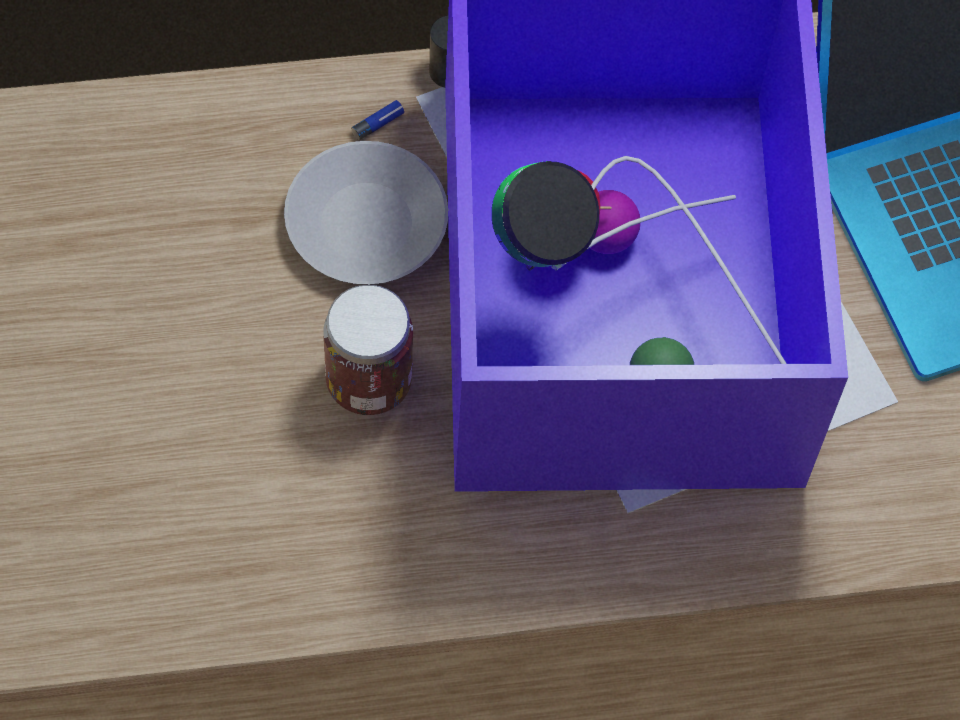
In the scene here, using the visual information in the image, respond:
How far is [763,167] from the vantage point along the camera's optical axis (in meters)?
2.273

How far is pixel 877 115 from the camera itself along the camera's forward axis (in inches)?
88.64

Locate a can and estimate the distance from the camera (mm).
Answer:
(545, 214), 2036 mm

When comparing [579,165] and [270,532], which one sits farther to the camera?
[579,165]

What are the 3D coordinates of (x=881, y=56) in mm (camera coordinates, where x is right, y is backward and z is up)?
(352, -2198, 266)

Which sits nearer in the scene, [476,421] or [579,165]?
[476,421]

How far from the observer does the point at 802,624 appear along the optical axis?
3.053 metres

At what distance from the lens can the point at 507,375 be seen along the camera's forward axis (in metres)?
1.932

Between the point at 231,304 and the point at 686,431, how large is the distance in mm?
436

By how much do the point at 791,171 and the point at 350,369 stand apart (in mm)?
411

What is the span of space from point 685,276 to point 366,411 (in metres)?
0.313

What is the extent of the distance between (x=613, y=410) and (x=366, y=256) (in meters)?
0.339

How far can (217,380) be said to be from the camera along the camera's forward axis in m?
2.167

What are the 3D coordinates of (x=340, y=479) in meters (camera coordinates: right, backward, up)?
(-0.119, -2.131, -0.102)

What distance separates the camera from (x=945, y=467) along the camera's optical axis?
2.155 m

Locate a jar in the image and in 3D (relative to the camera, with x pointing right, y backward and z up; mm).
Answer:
[368, 350], at (-92, -2060, 8)

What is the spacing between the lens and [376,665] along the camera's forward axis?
3.011m

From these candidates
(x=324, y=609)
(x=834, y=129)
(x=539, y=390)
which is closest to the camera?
(x=539, y=390)

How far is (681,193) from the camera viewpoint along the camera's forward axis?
2.258 metres
